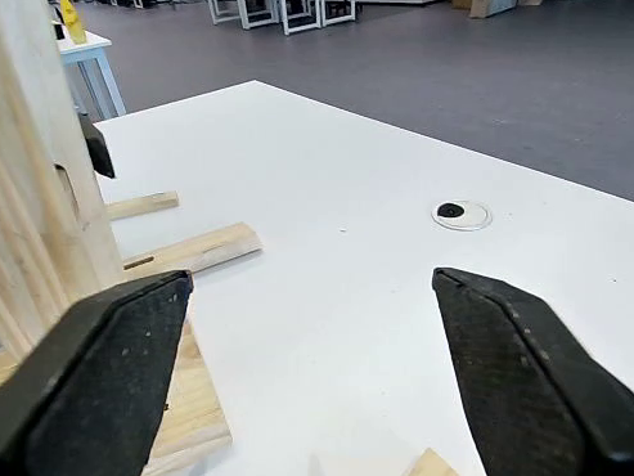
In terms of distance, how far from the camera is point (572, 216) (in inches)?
15.96

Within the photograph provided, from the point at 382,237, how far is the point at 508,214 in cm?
13.4

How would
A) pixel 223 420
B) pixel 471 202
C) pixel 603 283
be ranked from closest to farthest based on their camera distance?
pixel 223 420 < pixel 603 283 < pixel 471 202

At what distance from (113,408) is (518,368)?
2.66 inches

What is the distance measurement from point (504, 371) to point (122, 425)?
6.7 cm

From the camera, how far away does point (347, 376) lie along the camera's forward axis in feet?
0.89

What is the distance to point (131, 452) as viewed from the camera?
6.9cm

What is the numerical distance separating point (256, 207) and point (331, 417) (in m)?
0.29

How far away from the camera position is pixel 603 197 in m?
0.43

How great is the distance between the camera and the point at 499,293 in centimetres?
7.6

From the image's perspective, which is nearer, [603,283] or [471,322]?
[471,322]

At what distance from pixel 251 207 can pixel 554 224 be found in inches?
12.89

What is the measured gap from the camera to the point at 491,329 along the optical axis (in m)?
0.07

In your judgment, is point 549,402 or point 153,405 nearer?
point 549,402

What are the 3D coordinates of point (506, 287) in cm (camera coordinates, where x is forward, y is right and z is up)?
(7.9, 3.8, -1.0)

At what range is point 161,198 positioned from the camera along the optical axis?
19.80 inches

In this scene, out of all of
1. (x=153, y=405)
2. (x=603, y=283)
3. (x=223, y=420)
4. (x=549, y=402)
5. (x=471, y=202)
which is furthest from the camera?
(x=471, y=202)

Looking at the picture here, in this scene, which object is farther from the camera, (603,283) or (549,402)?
(603,283)

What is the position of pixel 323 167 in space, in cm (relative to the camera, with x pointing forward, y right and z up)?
(54.9, 0.9, 9.7)

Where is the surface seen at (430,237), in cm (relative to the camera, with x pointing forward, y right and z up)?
(40.0, 11.4, 0.0)

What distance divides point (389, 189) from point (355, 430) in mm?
310

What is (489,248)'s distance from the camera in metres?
0.38

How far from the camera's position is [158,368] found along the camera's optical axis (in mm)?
82
